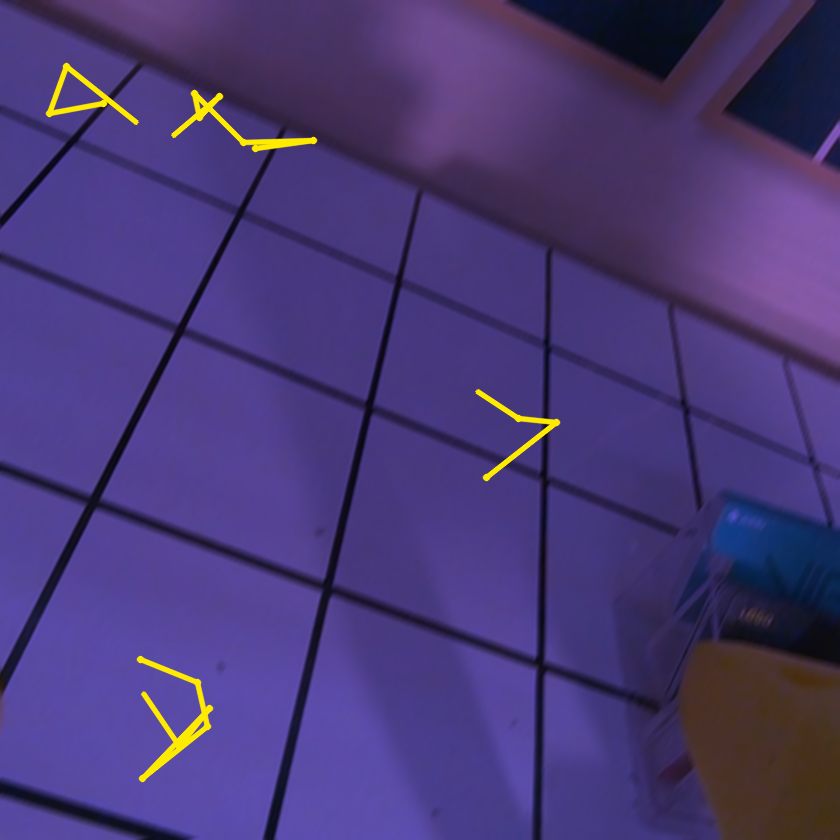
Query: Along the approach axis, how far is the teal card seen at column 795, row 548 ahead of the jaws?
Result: Counting only the direction the gripper points, the teal card seen at column 795, row 548 is ahead of the jaw tips by 17.3cm.
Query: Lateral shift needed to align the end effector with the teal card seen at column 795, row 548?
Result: The TCP must translate sideways to align with the teal card seen at column 795, row 548, by 19.9cm to the right.
